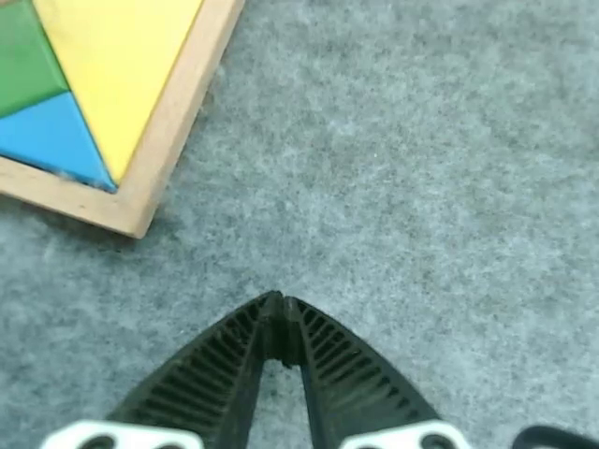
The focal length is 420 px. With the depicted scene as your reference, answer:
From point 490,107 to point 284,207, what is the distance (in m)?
0.081

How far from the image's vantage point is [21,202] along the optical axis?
0.443ft

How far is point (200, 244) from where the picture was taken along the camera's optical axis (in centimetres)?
13.6

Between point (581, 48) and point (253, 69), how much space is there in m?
0.119

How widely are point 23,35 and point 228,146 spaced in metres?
0.072

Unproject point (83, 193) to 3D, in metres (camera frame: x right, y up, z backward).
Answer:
(-0.069, 0.010, -0.128)

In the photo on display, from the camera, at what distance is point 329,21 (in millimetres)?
150

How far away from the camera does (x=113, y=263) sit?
0.134 meters

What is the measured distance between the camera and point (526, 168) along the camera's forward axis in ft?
0.479

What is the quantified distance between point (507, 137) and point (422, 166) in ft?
0.106

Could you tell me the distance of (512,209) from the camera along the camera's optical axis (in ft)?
0.472

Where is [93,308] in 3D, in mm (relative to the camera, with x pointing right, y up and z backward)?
(-68, -26, -131)

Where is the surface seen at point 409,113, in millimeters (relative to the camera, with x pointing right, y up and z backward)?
(34, 39, -146)

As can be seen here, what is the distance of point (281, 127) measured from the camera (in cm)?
14.3

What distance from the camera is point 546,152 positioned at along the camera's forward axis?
14.7cm

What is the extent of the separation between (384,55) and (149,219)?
97mm

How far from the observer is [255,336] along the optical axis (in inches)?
4.11

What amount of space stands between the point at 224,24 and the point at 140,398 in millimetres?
115
